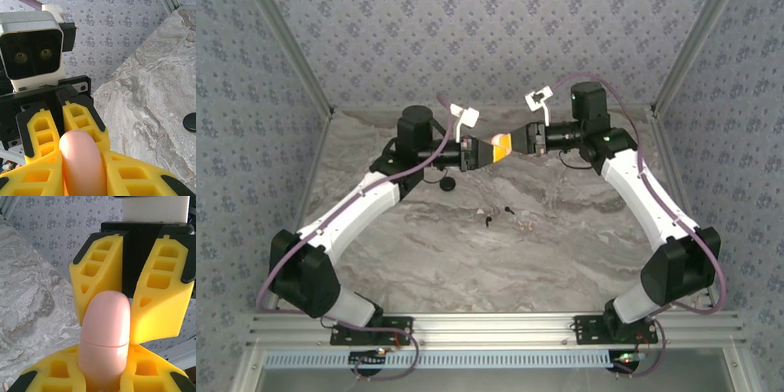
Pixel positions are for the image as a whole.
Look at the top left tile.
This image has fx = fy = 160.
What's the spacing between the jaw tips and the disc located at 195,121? About 37 cm
